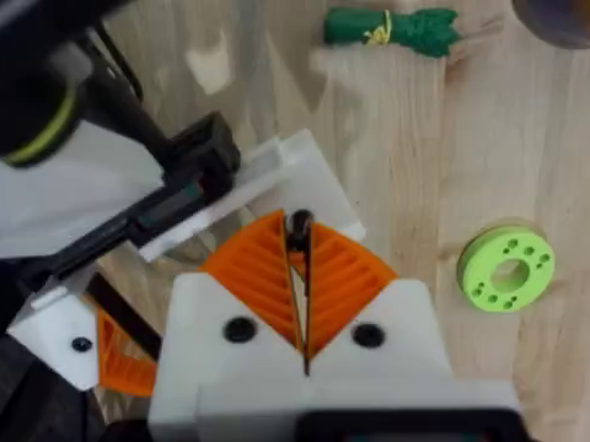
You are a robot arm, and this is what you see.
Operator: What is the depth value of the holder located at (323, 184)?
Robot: Approximately 7.7 inches
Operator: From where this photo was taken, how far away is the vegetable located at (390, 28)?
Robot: Approximately 12.6 inches
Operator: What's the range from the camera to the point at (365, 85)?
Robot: Approximately 14.1 inches
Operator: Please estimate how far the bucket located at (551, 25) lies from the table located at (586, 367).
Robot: Approximately 15.3 inches
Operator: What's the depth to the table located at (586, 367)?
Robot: Approximately 20.0 inches
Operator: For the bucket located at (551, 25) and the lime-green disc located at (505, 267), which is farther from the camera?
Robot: The lime-green disc
